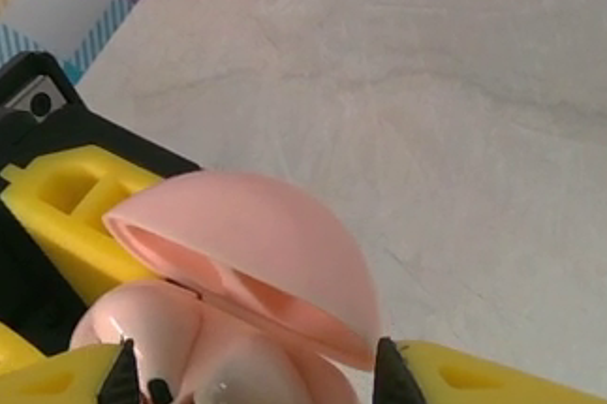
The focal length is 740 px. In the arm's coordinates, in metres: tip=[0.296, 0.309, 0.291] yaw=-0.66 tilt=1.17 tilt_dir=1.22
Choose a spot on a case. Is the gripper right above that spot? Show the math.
Case: at (258, 264)
Where the gripper would land: (288, 392)
Error right in the picture: about 0.003 m
Error up in the picture: about 0.014 m
Picture right, in the arm's axes = (cos(yaw), sin(yaw)) = (cos(-0.66), sin(-0.66)) = (0.790, -0.613)
Picture up, in the arm's axes = (-sin(yaw), cos(yaw)) = (0.613, 0.790)
Move = error right * picture right + error up * picture up = 0.003 * (0.790, -0.613) + 0.014 * (0.613, 0.790) = (0.011, 0.009) m
Target = tip + move = (0.296, 0.309) + (0.011, 0.009) = (0.307, 0.318) m
Distance to move = sqrt(0.011^2 + 0.009^2) = 0.014 m
Lined up (within 0.02 m)? 0.014 < 0.02, so yes
